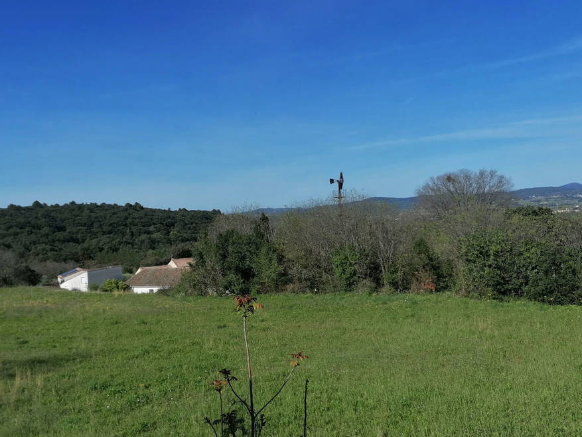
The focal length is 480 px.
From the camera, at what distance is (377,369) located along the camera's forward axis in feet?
25.8

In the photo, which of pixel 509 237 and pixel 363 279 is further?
pixel 363 279

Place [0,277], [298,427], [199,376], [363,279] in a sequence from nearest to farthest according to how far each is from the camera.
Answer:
[298,427]
[199,376]
[363,279]
[0,277]

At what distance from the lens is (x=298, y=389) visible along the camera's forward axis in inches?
271

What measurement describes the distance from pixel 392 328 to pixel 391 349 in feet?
7.15

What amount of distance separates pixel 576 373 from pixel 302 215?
15549 millimetres

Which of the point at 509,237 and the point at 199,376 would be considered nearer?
the point at 199,376

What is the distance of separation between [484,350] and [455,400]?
3.22 meters

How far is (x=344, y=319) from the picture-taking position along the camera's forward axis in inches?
527

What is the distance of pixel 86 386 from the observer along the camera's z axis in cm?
761

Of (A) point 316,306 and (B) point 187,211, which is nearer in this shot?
(A) point 316,306

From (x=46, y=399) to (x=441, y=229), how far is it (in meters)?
15.4

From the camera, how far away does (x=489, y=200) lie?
3323 centimetres

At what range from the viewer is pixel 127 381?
7838 mm

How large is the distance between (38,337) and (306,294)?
940 centimetres

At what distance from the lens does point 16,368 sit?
28.7ft

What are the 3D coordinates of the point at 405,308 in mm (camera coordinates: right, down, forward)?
(3443, 2720, 14314)

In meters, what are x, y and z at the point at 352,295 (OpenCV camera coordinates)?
(2.26, 2.84, 17.54)

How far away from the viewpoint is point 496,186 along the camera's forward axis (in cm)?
3432

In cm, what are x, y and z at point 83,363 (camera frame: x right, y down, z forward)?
(-406, 285, 927)

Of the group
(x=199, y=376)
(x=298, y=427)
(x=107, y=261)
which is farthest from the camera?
(x=107, y=261)

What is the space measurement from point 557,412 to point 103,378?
679 centimetres

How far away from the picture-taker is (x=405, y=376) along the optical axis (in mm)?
7311
